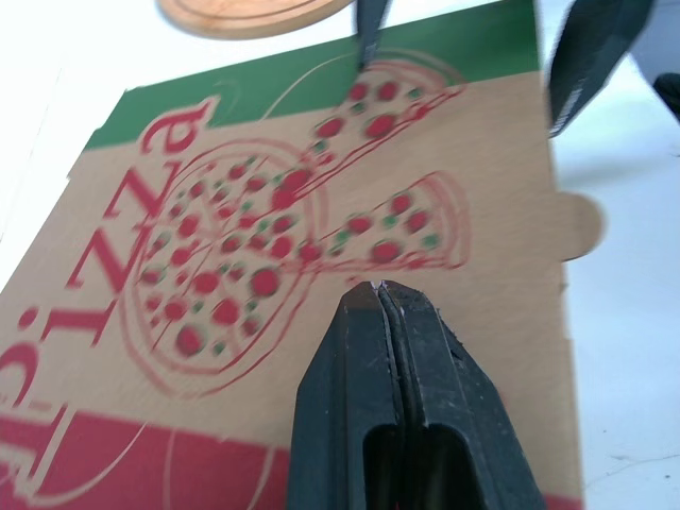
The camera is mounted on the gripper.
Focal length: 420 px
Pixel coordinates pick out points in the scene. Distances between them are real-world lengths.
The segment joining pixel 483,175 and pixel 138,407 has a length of 10.8 centimeters.
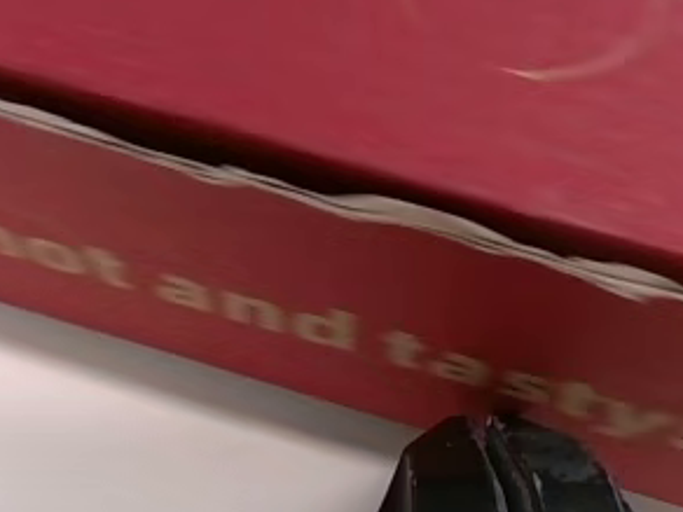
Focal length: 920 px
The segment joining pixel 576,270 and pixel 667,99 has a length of 1.9 centimeters.
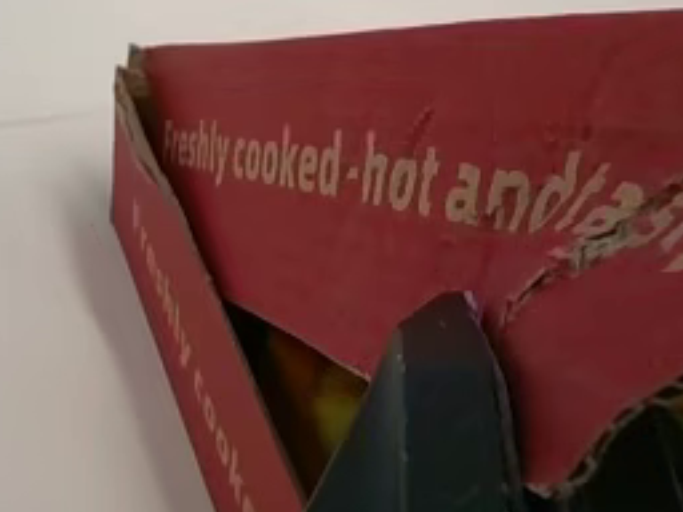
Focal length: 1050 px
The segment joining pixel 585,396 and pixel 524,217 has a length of 3.6 centimeters.
